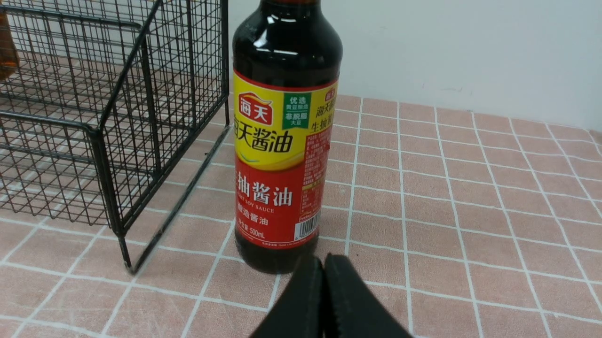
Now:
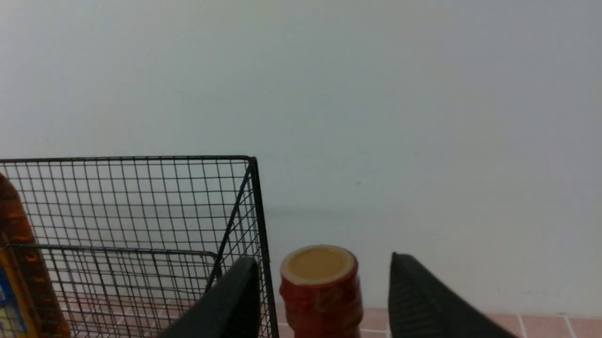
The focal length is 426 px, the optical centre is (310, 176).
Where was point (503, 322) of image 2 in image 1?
[421, 110]
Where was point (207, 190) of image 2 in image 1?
out of view
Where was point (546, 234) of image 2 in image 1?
[473, 29]
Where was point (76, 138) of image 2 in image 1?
out of view
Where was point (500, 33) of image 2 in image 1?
out of view
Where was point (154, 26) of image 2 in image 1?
out of view
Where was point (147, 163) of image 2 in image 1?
out of view
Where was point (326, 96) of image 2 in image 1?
out of view
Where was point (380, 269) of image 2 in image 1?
hidden
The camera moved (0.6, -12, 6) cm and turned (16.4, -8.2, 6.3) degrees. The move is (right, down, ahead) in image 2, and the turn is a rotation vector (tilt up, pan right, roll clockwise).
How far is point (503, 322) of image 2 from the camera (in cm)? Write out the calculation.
In image 1: (421, 110)
Lens distortion: small
With the camera's turn undone = (421, 110) rotated by (-16.4, 8.2, -6.3) degrees = (487, 217)
Parallax in y = 217 - 322 = -105 px
Pixels from centre = 217 - 176 = 41 px
Depth = (focal length * move down - pixels from centre * move ahead) / parallax = (426 * (-12) - 41 * 6) / (-105) = (-5112 - 246) / (-105) = -5358 / (-105) = 51.0 cm
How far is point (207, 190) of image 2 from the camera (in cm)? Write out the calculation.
In image 1: out of view, so can't triangulate
Estimated depth ≈ 51.7 cm
